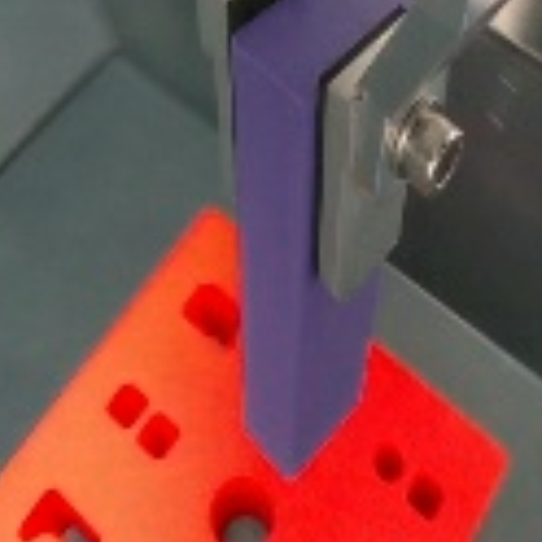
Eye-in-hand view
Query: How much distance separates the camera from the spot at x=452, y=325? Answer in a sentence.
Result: The z-distance from the camera to the spot at x=452, y=325 is 490 mm.
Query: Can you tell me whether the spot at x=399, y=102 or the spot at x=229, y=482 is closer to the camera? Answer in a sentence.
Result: In the depth comparison of the spot at x=399, y=102 and the spot at x=229, y=482, the closer one is the spot at x=399, y=102.
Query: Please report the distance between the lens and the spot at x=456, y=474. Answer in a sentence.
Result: Looking through the camera, the spot at x=456, y=474 is about 388 mm away.
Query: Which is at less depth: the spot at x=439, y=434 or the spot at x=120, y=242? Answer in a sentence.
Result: Measured from the camera, the closer of the spot at x=439, y=434 and the spot at x=120, y=242 is the spot at x=439, y=434.
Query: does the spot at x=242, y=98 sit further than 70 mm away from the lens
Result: yep
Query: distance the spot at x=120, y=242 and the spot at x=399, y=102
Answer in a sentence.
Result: Measured point to point, the spot at x=120, y=242 and the spot at x=399, y=102 are 426 mm apart.
